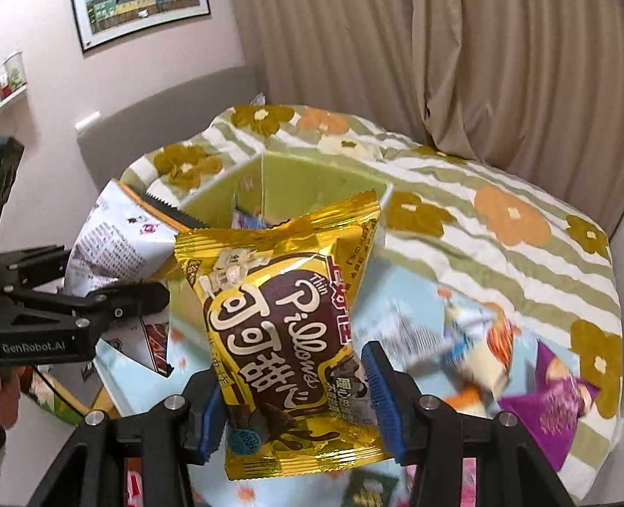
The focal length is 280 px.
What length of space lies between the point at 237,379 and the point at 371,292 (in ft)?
1.104

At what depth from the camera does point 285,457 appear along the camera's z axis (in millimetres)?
84

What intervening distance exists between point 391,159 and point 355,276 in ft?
3.572

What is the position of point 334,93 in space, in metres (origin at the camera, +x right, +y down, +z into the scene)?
(0.129, -0.873, 1.359)

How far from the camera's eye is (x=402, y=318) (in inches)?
11.06

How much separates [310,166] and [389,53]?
1.069m

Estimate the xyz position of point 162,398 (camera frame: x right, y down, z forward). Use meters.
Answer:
(-0.194, 0.185, 0.295)

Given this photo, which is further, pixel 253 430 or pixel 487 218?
pixel 487 218

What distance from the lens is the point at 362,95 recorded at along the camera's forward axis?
129.5 centimetres

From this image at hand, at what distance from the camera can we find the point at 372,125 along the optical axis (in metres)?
1.290

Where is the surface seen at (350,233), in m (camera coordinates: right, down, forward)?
(0.013, -0.007, 0.096)

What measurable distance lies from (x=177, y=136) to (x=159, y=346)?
52.59 inches

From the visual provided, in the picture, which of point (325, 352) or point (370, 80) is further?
point (370, 80)

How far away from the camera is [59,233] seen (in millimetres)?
907

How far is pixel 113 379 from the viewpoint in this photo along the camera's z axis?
30.9cm

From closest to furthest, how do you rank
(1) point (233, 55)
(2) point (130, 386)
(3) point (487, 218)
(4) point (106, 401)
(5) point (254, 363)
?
(5) point (254, 363) < (2) point (130, 386) < (4) point (106, 401) < (3) point (487, 218) < (1) point (233, 55)

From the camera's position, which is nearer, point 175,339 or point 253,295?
point 253,295

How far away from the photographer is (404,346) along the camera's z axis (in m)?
0.271

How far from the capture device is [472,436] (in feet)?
0.191

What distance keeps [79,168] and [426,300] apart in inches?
54.71

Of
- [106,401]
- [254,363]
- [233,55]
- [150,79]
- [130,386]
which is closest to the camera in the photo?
[254,363]

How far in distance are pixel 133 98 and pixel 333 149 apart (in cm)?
97.5

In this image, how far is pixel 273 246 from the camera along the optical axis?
9.3cm
